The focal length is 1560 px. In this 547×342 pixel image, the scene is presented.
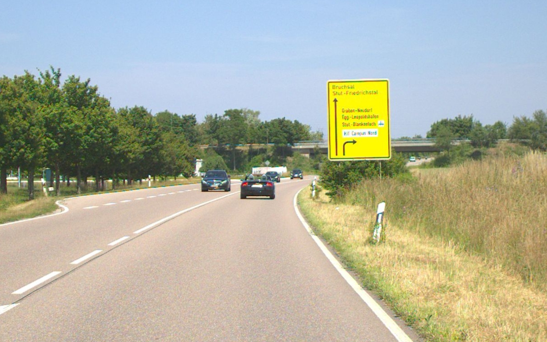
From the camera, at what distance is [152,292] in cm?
1890

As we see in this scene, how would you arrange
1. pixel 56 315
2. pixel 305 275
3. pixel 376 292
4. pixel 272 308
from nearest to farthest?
pixel 56 315, pixel 272 308, pixel 376 292, pixel 305 275

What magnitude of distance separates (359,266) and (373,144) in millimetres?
45102

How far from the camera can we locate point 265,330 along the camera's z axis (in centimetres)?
1464

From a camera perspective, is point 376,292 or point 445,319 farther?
point 376,292

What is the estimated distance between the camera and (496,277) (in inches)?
880

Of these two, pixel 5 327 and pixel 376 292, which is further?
pixel 376 292

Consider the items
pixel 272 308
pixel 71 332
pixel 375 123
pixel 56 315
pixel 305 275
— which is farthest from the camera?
pixel 375 123

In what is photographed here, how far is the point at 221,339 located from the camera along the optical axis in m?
14.0

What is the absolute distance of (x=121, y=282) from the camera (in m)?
20.5

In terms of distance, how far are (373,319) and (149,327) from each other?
2423mm

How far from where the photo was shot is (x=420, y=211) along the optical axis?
1578 inches

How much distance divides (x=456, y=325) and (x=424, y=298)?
283cm

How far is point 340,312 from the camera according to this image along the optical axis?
16.5 m

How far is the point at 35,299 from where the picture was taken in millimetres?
17785

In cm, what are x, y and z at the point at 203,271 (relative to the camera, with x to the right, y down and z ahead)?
(-102, 147, 2275)

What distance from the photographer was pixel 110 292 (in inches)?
739

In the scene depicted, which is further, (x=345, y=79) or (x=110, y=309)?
(x=345, y=79)

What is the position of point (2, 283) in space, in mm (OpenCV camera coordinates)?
(-3504, 1443, 20045)

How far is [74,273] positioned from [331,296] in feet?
16.4

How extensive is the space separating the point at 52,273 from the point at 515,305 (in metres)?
7.45

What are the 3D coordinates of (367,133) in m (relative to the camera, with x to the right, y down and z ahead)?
(4.13, -1.63, 68.83)

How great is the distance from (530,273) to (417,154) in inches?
1880
